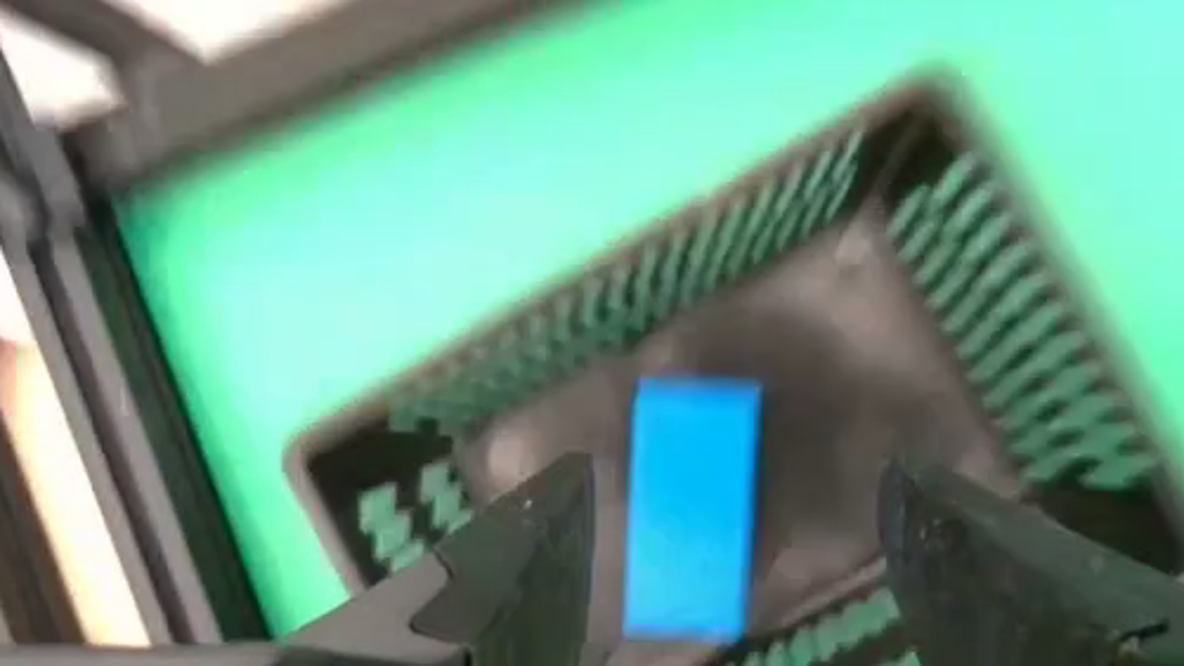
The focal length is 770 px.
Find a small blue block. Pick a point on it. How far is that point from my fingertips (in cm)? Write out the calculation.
Where the fingertips would meet: at (736, 490), depth ~ 11.0 cm
Small blue block: at (693, 412), depth ~ 17.8 cm
Ahead = object depth - fingertip depth = 17.8 - 11.0 = 6.8 cm
Right of the fingertips ~ -0.4 cm
Down from the fingertips ~ -0.6 cm
Total distance = sqrt(ahead**2 + right**2 + down**2) = sqrt(6.8**2 + (-0.4)**2 + (-0.6)**2) = 6.8 cm
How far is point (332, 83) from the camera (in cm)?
18.7
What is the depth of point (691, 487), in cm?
17.8
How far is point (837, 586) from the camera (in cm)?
19.5
